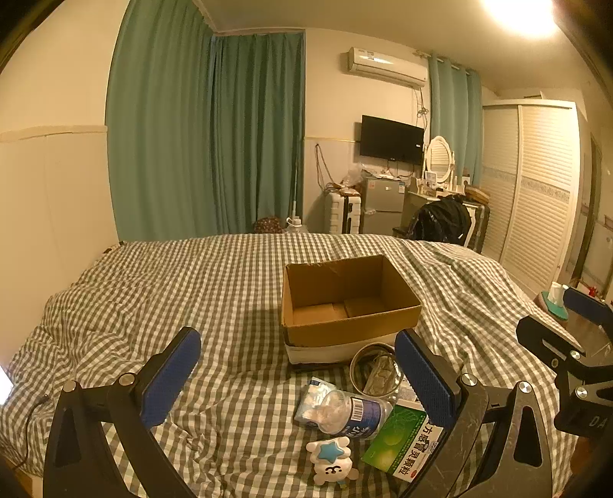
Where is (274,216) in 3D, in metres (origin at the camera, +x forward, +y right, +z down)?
(2.560, -0.259, -0.513)

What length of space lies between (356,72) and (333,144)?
891 mm

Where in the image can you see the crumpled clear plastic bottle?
(351,415)

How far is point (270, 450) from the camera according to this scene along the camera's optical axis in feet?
0.750

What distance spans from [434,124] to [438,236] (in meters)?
1.655

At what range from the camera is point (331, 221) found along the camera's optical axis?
6.667 feet

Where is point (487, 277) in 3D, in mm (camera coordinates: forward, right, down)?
(473, 499, 39)

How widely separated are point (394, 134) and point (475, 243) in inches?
60.41

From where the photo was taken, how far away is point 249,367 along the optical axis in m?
0.377

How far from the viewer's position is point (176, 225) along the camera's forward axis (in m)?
1.423

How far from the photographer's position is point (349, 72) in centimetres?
181.8

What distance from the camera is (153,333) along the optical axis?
0.409m

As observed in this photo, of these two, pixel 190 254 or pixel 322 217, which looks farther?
pixel 322 217

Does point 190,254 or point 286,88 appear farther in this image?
point 286,88

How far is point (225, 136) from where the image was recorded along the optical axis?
2.084 m

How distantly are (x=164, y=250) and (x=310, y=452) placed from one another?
0.757m

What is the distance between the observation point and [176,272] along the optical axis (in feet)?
2.020

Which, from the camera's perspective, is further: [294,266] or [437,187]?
[437,187]
